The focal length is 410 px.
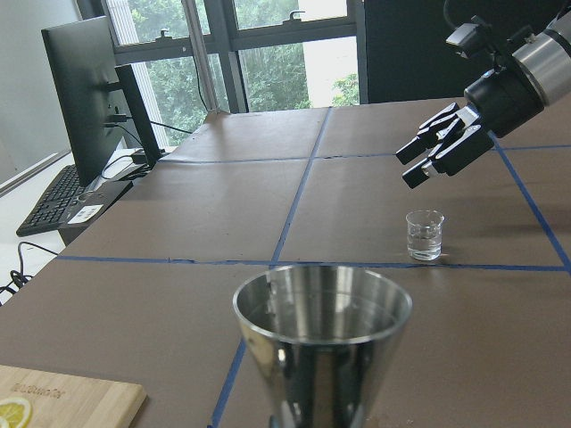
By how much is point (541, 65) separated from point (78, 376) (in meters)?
0.606

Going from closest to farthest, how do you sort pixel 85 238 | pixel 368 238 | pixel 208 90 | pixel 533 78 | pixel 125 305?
pixel 533 78, pixel 125 305, pixel 368 238, pixel 85 238, pixel 208 90

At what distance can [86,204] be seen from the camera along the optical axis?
99.5cm

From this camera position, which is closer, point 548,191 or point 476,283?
point 476,283

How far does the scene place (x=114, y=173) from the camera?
4.121 ft

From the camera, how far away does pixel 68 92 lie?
825mm

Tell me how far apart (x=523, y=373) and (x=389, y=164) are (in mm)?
535

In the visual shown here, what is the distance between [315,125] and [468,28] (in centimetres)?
71.9

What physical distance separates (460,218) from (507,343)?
26.0 centimetres

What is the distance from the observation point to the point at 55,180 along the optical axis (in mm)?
1302

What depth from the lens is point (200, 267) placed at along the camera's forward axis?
64.7 cm

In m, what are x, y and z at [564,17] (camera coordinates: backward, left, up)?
(-0.441, -0.299, 0.214)

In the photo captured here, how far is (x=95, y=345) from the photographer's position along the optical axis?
530 millimetres

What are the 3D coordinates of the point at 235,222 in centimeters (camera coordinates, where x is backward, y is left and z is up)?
(-75.7, 9.3, -1.1)

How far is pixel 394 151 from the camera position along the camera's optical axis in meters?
0.933

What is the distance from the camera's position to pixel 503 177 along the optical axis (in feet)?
2.501

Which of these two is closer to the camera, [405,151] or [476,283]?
[476,283]
